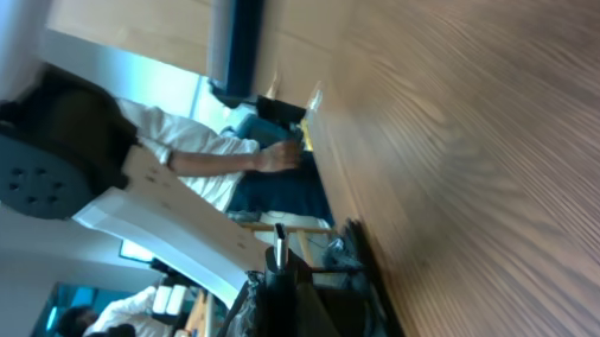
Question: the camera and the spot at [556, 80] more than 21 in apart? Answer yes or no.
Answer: No.

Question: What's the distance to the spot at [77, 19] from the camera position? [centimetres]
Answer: I'd say 106.6 cm.

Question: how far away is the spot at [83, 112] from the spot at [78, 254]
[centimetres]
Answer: 552.3 cm

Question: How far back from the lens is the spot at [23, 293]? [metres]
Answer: 4.736 m, roughly.

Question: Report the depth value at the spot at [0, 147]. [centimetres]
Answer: Approximately 23.8 cm.

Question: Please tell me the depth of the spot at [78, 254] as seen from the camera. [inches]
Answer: I'd say 194.6 in.

